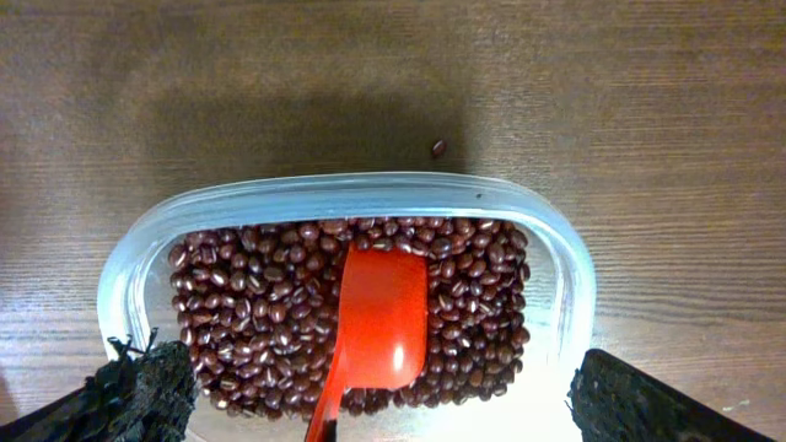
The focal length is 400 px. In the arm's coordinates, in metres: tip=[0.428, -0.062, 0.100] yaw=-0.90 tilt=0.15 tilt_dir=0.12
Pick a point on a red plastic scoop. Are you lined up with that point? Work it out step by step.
Red plastic scoop: at (381, 338)
Where the gripper would land: (379, 281)
Error right in the image: about -0.001 m
Error up in the image: about -0.019 m
Image right, in the arm's axes = (cos(yaw), sin(yaw)) = (cos(-0.90), sin(-0.90)) = (0.622, -0.783)
Image up, in the arm's axes = (-sin(yaw), cos(yaw)) = (0.783, 0.622)
Move = error right * image right + error up * image up = -0.001 * (0.622, -0.783) + (-0.019) * (0.783, 0.622) = (-0.015, -0.011) m
Target = tip + move = (0.428, -0.062) + (-0.015, -0.011) = (0.413, -0.073) m
Length of the move = sqrt((-0.015)^2 + (-0.011)^2) = 0.019 m
Lined up (within 0.02 m)? 0.019 < 0.02, so yes
